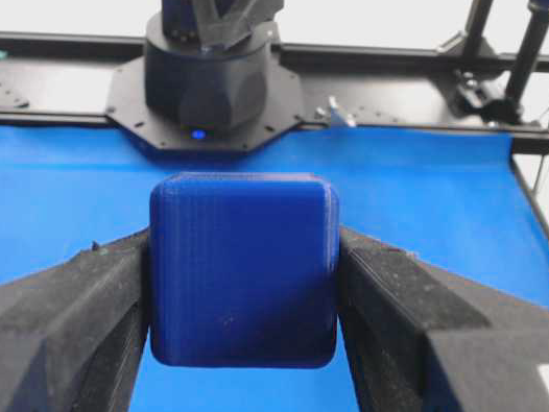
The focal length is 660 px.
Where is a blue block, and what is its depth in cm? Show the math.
Location: (244, 269)
Opposite edges: (148, 271), (335, 271)
Size in pixels = 335 - 148 = 187 px
Real size ≈ 4.0 cm
Distance from the camera = focal length · real size / size in pixels = 660 · 4.0 / 187 = 14.1 cm
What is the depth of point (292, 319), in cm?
14.2
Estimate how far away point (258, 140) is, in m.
0.643
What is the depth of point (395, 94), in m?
0.769
